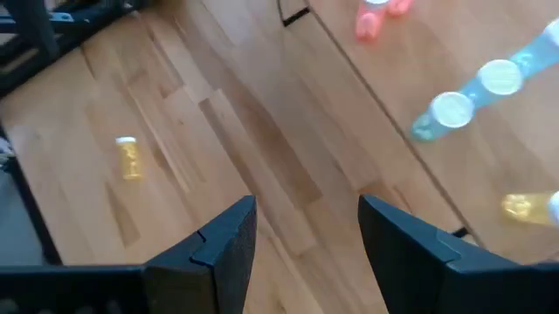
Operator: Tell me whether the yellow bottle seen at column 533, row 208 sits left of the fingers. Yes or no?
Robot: No
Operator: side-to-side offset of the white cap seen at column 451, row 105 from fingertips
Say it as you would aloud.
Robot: Four inches right
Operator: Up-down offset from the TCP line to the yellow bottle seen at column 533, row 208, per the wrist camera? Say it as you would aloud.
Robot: Three inches down
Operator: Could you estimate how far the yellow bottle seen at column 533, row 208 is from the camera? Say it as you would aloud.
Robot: Nine inches
